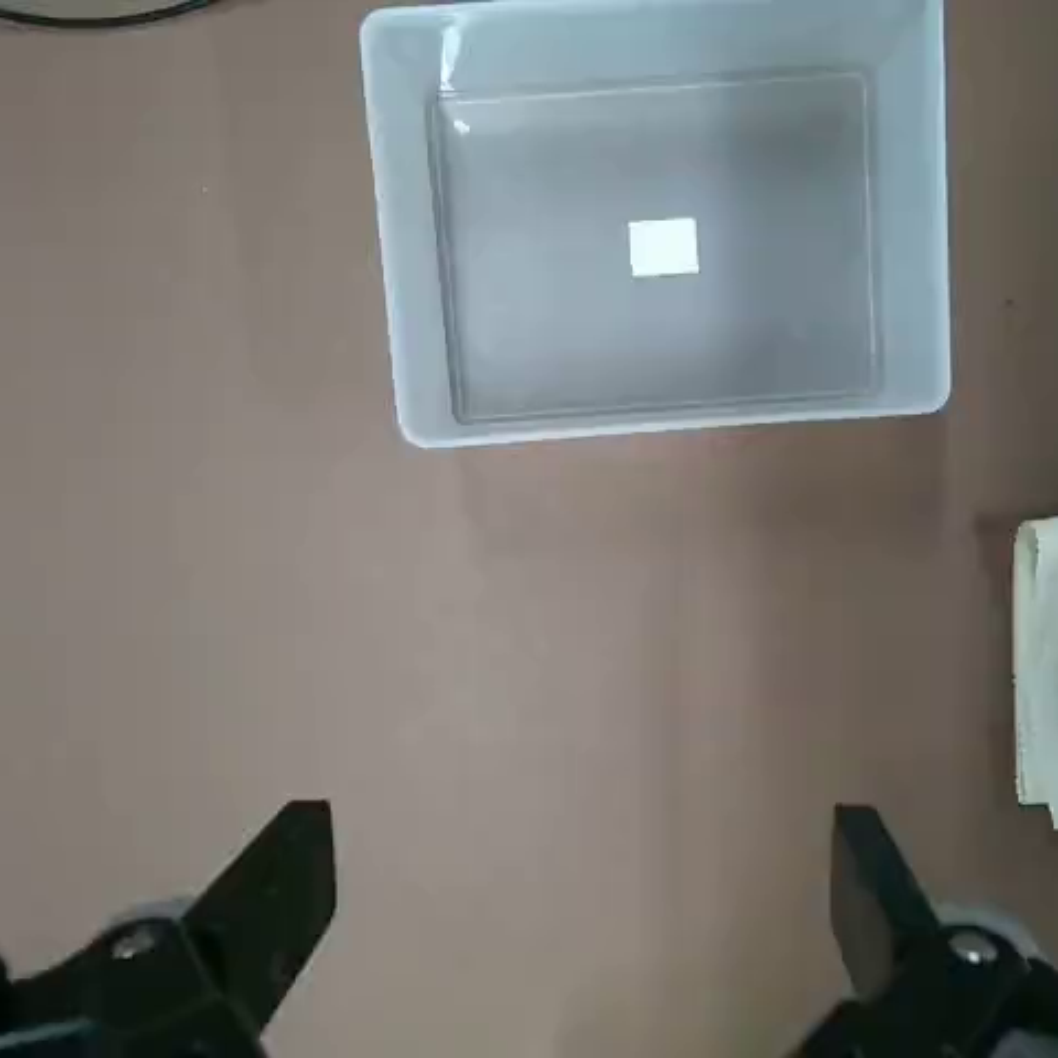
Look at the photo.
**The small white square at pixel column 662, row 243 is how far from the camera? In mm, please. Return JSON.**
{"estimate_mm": 582}

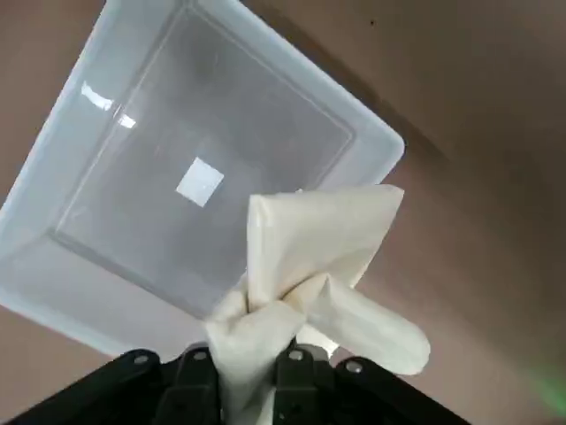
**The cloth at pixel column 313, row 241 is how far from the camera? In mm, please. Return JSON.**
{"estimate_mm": 174}

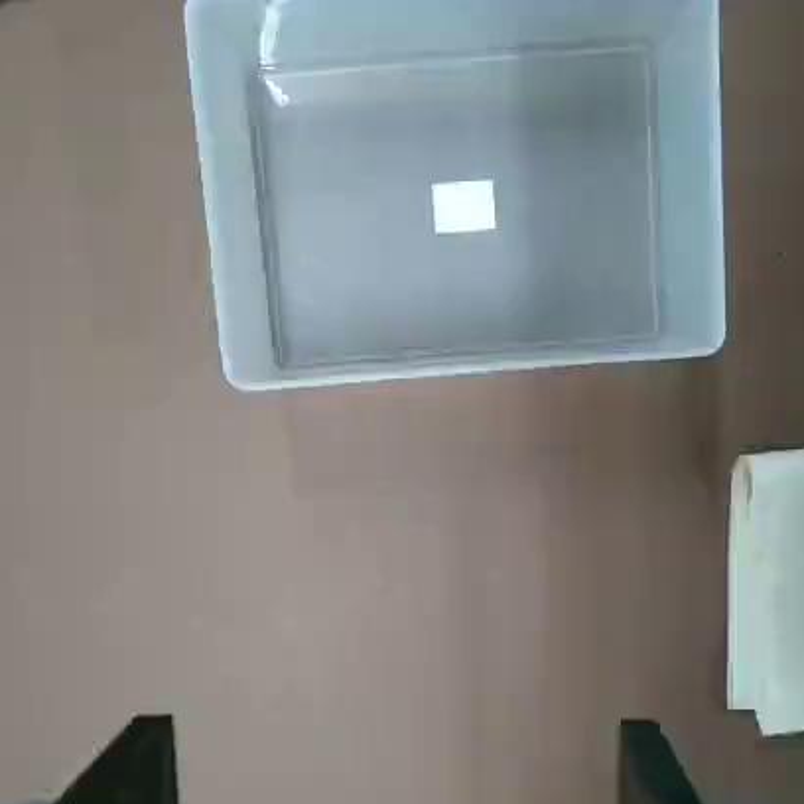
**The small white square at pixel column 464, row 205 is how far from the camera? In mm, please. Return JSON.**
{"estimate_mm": 572}

